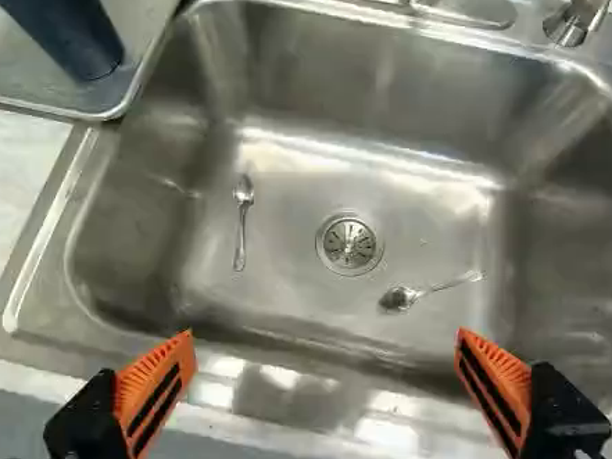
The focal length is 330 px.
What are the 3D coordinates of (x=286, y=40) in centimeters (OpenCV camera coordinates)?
(-2.5, -24.7, 46.3)

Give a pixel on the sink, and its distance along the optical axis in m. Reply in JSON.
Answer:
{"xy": [351, 82], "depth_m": 0.487}

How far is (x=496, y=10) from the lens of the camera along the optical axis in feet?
1.36

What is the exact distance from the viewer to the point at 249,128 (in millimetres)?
547

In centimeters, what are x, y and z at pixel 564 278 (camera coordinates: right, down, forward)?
(29.8, 5.6, 36.3)

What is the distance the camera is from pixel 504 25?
1.335 feet

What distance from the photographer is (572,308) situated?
339 millimetres

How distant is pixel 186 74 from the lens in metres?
0.45

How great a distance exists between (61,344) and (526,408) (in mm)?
347

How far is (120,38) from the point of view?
39.5 cm

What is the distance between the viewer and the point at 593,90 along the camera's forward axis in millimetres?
391

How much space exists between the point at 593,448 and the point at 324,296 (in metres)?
0.32

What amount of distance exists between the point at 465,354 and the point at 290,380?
16.2 cm

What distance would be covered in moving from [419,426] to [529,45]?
1.465 ft

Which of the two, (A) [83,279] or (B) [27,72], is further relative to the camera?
(B) [27,72]

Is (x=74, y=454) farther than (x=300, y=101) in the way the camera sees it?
No

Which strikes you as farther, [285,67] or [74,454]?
[285,67]

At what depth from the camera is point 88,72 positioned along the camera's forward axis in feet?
1.23
